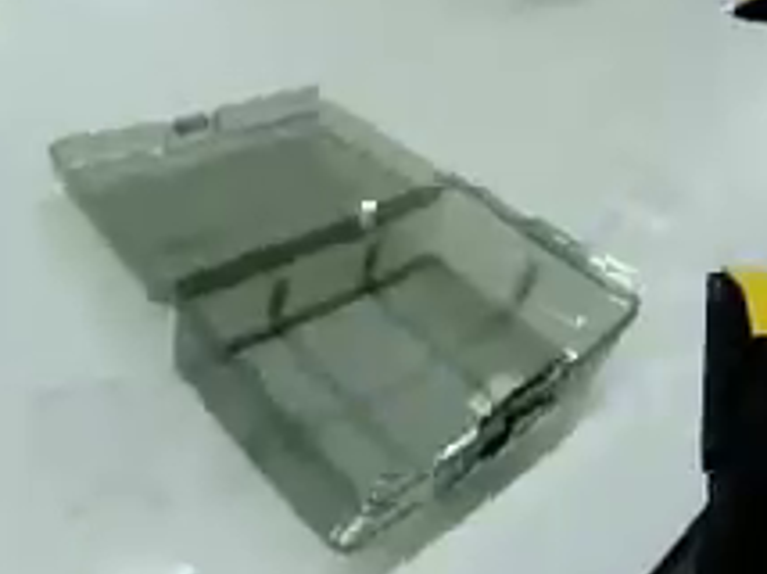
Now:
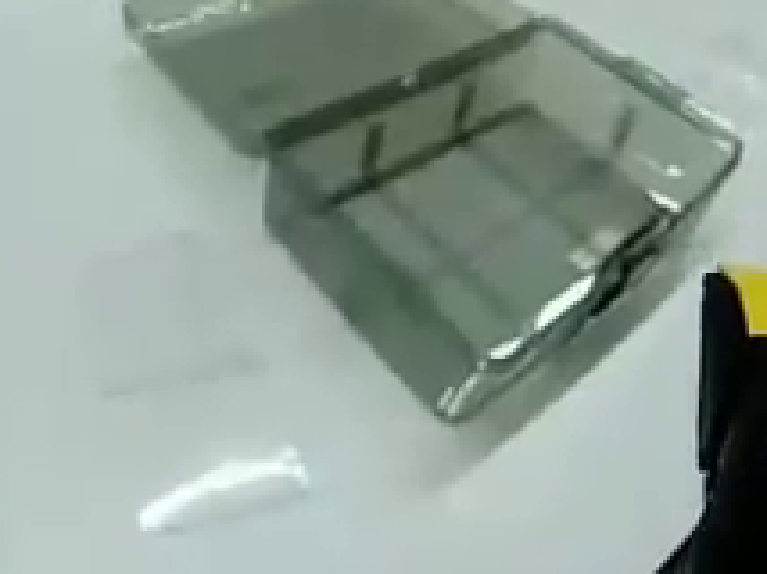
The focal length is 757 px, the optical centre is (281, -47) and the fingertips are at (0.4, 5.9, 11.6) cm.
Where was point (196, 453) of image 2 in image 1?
[102, 569]
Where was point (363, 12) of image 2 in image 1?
[281, 165]
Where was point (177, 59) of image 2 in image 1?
[99, 203]
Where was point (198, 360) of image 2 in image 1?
[108, 494]
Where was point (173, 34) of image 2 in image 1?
[97, 177]
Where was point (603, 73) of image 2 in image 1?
[510, 231]
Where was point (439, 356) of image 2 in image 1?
[328, 498]
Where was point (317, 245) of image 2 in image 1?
[223, 389]
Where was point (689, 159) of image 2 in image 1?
[590, 311]
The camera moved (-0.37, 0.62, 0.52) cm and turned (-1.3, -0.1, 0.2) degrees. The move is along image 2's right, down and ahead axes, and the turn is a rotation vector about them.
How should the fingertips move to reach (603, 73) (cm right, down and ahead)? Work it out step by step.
Match in image 1: (510, 231)
Lens distortion: too large to triangulate
Depth: about 30.8 cm
Right of the camera: about 14.2 cm
Down from the camera: about 5.3 cm
From the fingertips = (right, down, depth) - fingertips = (14.2, 5.3, 30.8) - (0.4, 5.9, 11.6) = (13.8, -0.6, 19.2) cm
Between the fingers? no
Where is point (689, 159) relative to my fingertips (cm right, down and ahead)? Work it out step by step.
Match in image 1: (590, 311)
Lens distortion: too large to triangulate
Depth: about 27.4 cm
Right of the camera: about 17.0 cm
Down from the camera: about 8.6 cm
From the fingertips = (right, down, depth) - fingertips = (17.0, 8.6, 27.4) - (0.4, 5.9, 11.6) = (16.6, 2.7, 15.8) cm
Between the fingers? no
